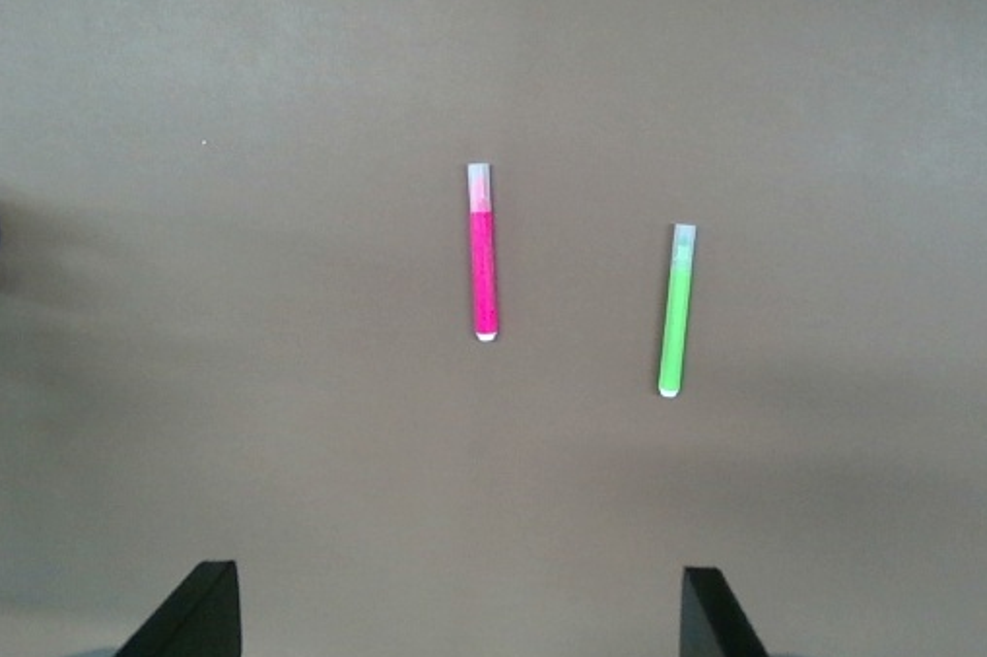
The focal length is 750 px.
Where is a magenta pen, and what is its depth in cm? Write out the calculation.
Location: (480, 172)
Edge pixels: (477, 163), (487, 340)
Size in the image = √((487 − 477)² + (340 − 163)²) = 177 px
Real size ≈ 13.1 cm
Depth = focal length × real size ÷ size in the image = 750 × 13.1 ÷ 177 = 55.5 cm
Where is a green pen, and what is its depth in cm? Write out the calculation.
Location: (682, 232)
Edge pixels: (668, 397), (685, 223)
Size in the image = √((685 − 668)² + (397 − 223)²) = 175 px
Real size ≈ 13.2 cm
Depth = focal length × real size ÷ size in the image = 750 × 13.2 ÷ 175 = 56.6 cm
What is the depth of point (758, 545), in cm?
60.5
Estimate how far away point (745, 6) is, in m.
0.528
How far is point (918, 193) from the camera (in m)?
0.551
